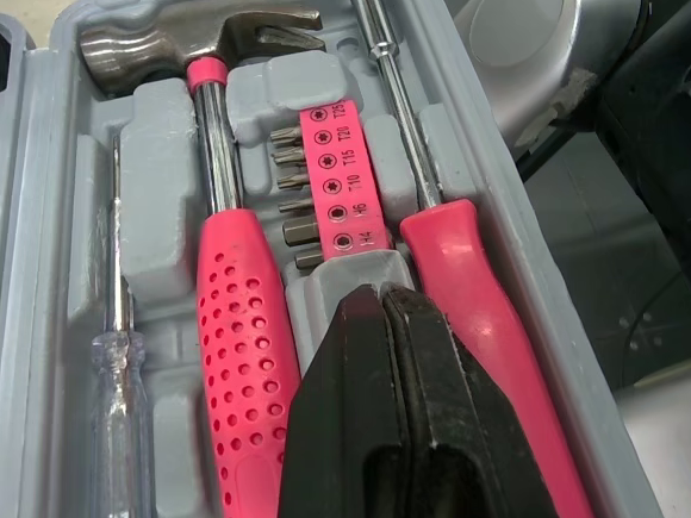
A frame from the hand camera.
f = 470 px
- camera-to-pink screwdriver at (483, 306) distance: 10.0 cm.
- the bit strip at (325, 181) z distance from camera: 11.9 cm.
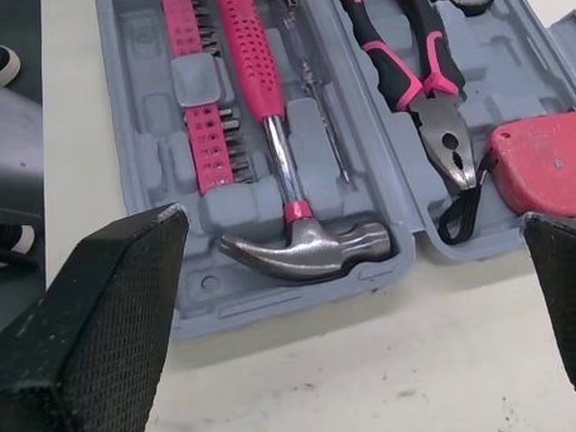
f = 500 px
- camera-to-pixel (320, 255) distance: 21.7 cm.
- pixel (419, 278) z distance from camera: 23.8 cm.
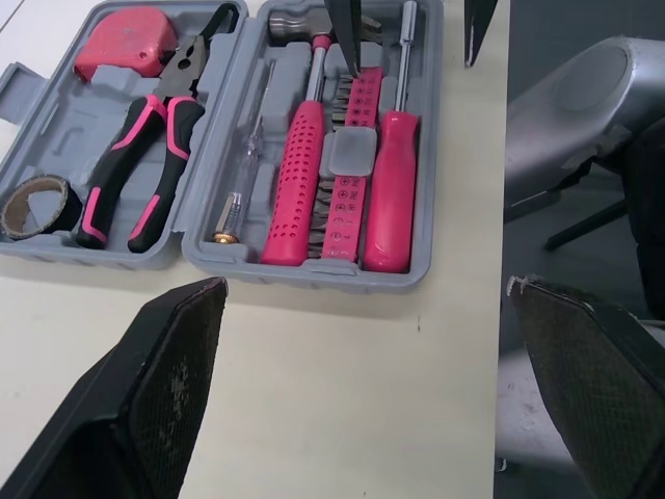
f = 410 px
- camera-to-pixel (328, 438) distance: 17.5 cm.
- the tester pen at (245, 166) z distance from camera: 22.3 cm.
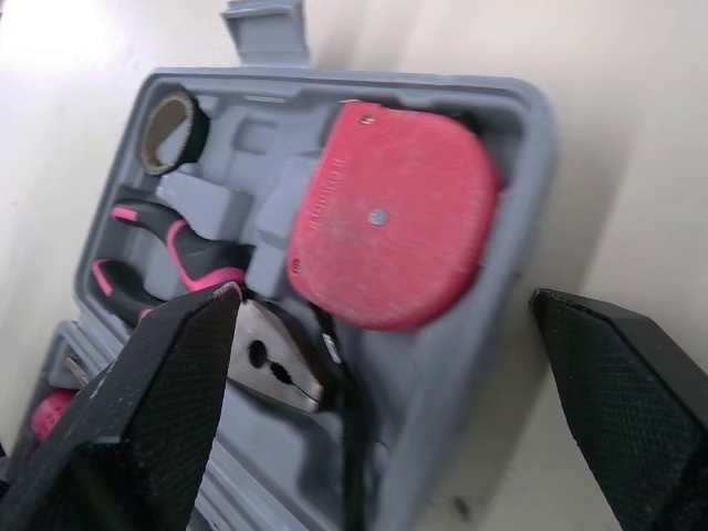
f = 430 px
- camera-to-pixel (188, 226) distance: 17.1 cm.
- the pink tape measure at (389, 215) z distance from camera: 10.9 cm.
